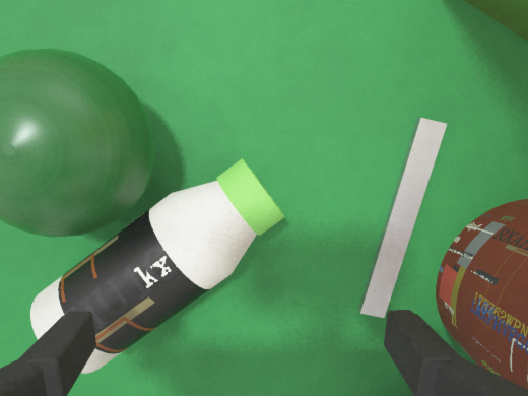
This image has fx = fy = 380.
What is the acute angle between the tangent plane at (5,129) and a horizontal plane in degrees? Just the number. 10
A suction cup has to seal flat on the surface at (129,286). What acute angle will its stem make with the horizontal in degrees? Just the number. 81
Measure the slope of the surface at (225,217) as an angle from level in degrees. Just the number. 22
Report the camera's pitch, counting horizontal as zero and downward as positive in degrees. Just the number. 80
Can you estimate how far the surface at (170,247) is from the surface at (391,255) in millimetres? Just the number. 107
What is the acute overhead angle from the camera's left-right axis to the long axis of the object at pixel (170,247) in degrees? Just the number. 36
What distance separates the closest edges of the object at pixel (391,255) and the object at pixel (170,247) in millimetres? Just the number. 54
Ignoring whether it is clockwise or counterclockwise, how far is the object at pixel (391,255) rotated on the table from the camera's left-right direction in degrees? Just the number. 77
